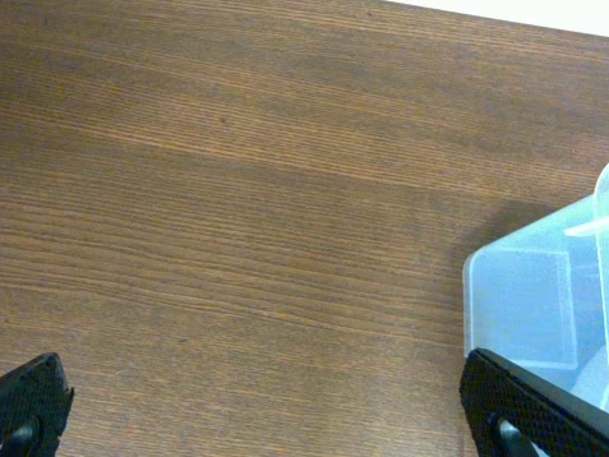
| the container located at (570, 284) forward separation from the fingertips along the gripper's pointing direction (metres) | 0.163 |
| left/right shift for the container (metres; use signs: + is right) | 0.204 |
